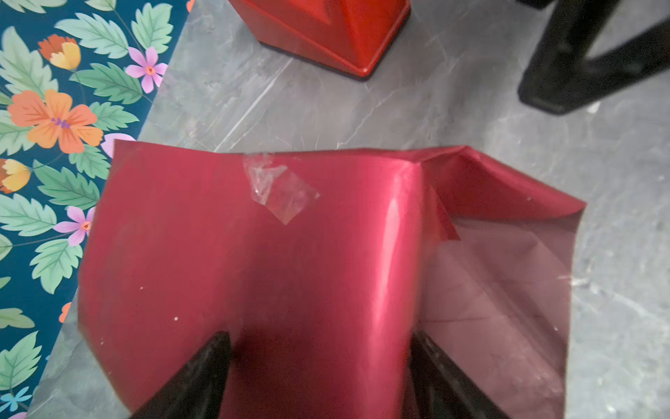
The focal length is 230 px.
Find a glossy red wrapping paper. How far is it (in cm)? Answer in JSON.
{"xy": [315, 254], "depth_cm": 8.3}
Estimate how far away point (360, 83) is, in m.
0.190
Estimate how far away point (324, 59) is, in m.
0.196
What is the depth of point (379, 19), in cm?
16.2
